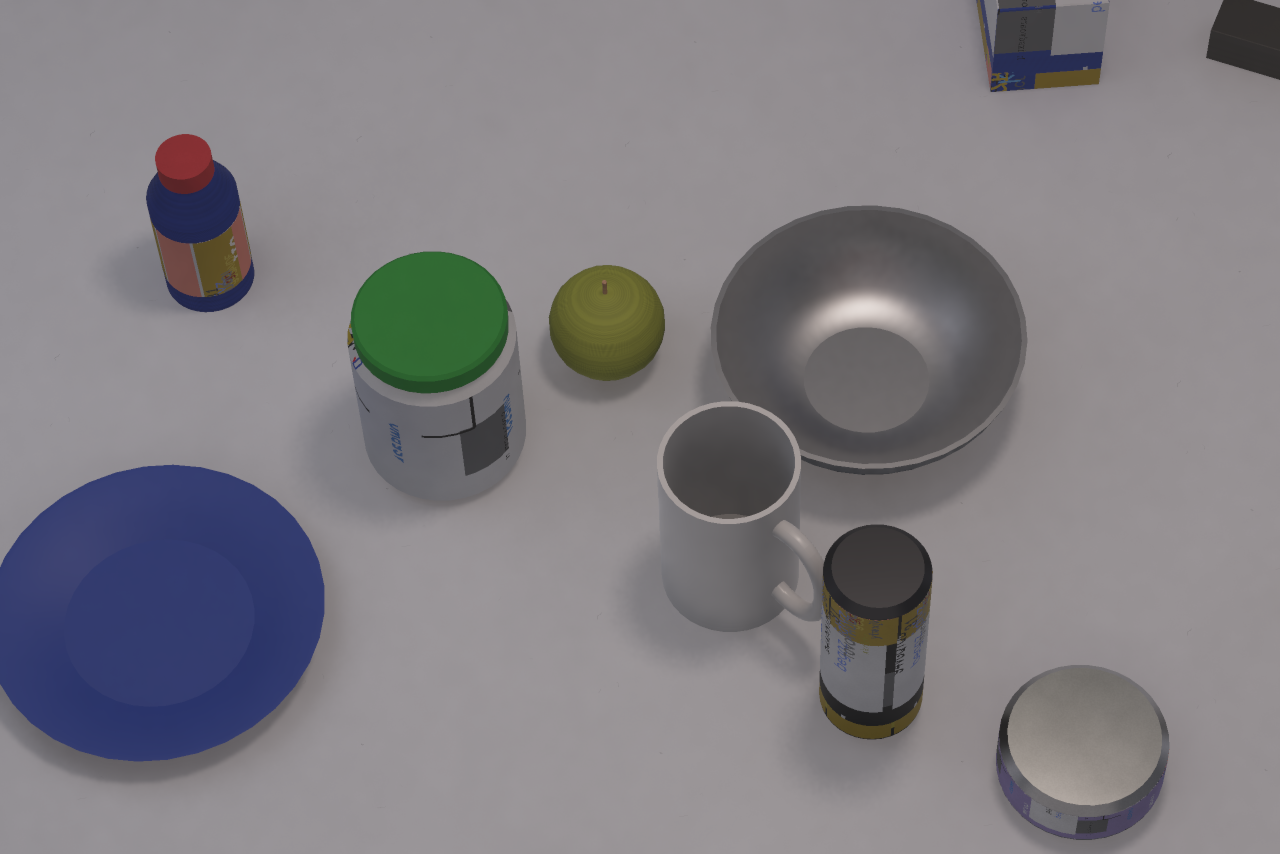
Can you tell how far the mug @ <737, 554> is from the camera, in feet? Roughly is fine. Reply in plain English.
It's roughly 6 feet from the lens.

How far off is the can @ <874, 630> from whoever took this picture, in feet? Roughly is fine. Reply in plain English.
Maybe 6 feet.

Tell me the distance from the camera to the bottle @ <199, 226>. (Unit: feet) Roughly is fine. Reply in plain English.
Depth: 6 feet.

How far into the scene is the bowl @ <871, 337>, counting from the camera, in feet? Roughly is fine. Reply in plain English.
It's 6 feet away.

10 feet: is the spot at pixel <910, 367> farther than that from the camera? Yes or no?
no

